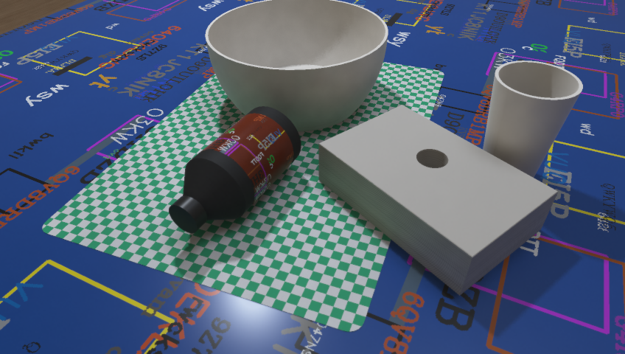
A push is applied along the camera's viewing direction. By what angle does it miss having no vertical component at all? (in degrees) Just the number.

40

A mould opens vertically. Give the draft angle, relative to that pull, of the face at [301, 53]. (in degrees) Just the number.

27

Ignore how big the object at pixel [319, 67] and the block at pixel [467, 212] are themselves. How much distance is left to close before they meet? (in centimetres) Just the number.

4.4

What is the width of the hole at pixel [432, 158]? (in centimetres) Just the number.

2.9

